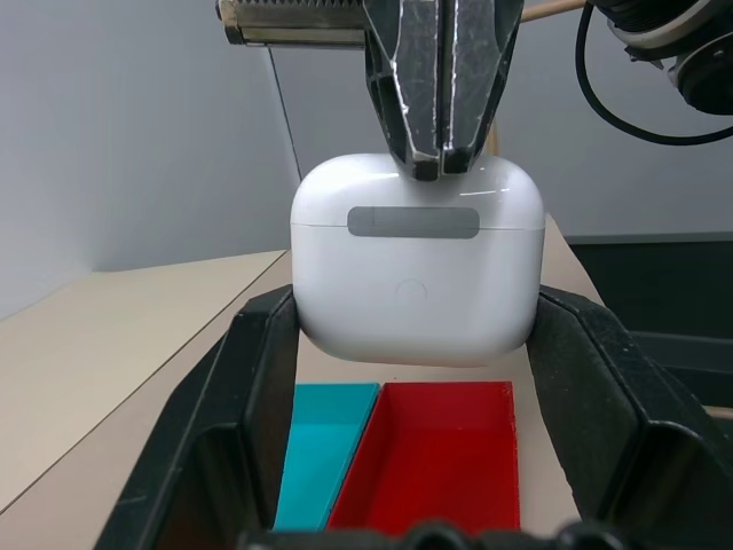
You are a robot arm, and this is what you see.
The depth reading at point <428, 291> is 86 millimeters.
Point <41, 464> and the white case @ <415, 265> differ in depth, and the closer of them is the white case @ <415, 265>.
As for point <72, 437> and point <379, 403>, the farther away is point <72, 437>.
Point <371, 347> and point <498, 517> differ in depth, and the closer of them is point <371, 347>.
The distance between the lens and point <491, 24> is 73 millimeters.
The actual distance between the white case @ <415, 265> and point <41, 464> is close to 351 millimeters.
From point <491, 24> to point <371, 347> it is 61 millimeters.
